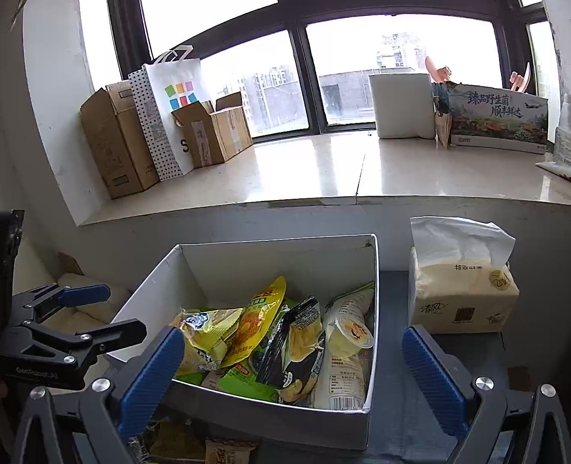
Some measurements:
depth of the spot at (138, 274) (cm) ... 70.6
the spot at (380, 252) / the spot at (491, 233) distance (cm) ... 19.4
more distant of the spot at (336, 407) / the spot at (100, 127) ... spot at (100, 127)
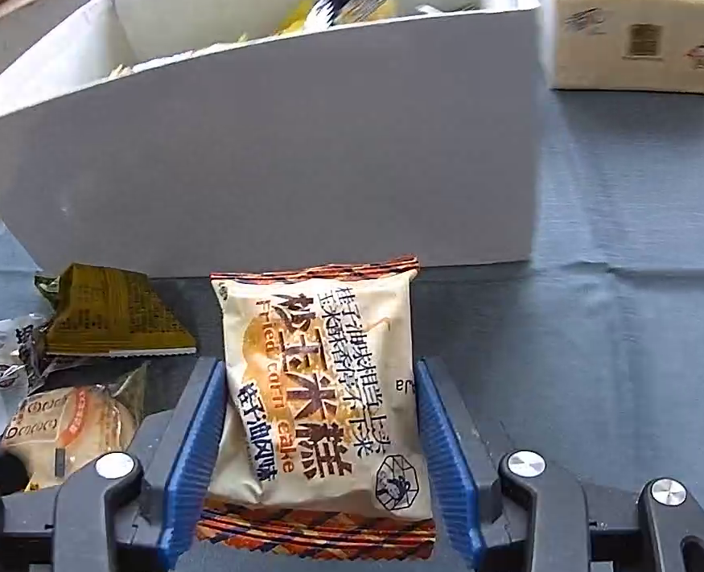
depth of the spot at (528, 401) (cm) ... 18.1
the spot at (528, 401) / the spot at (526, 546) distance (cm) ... 12.6
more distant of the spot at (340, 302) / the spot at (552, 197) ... spot at (552, 197)
